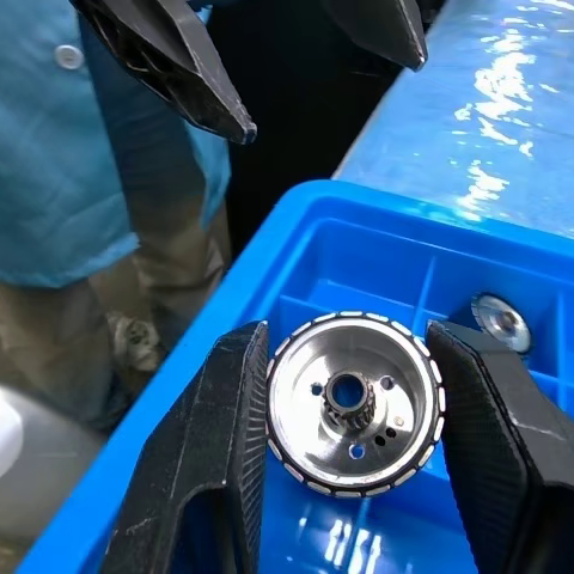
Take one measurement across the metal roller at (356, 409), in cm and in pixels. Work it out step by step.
Real size ~ 3.4 cm
Endpoints: (356, 312), (356, 496)
Size in the image = 496 - 312 = 184 px
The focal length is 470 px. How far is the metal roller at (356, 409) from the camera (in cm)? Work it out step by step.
Depth = focal length * real size / size in the image = 470 * 3.4 / 184 = 8.7 cm
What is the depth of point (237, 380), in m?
0.076
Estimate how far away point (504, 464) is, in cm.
6.4
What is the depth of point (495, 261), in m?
0.200
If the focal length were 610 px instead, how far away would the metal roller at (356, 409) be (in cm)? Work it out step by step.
Depth = focal length * real size / size in the image = 610 * 3.4 / 184 = 11.3 cm
